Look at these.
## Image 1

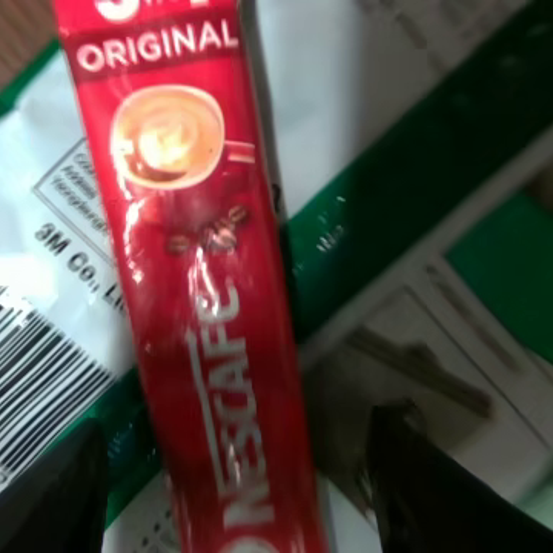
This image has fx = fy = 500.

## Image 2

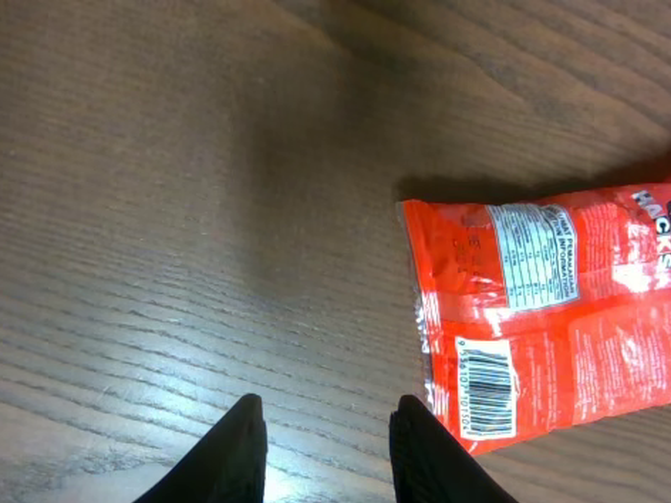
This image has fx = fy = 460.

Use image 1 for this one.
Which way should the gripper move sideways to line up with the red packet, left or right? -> Left.
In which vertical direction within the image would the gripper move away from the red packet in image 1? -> Down.
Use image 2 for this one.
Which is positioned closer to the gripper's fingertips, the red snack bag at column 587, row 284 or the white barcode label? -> The white barcode label.
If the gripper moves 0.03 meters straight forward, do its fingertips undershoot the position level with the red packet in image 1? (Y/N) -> N.
